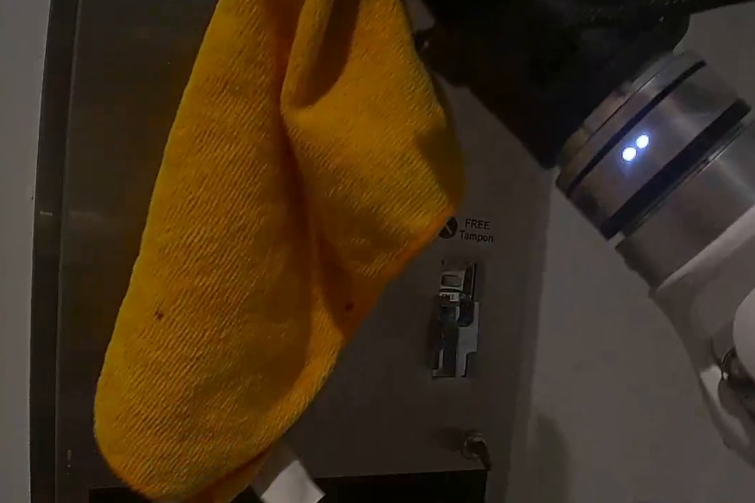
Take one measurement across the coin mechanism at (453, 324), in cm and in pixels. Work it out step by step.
Real size ≈ 7.4 cm
Opposite edges: (452, 378), (455, 269)
Apparent size = sqrt((455 - 452)^2 + (378 - 269)^2) = 109 px
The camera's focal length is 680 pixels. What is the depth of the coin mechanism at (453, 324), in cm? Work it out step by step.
Depth = focal length * real size / apparent size = 680 * 7.4 / 109 = 46.2 cm
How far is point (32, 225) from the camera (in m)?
0.379
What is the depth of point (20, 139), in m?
0.371
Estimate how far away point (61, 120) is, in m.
0.350
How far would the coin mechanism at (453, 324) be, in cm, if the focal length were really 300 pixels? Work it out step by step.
Depth = focal length * real size / apparent size = 300 * 7.4 / 109 = 20.4 cm
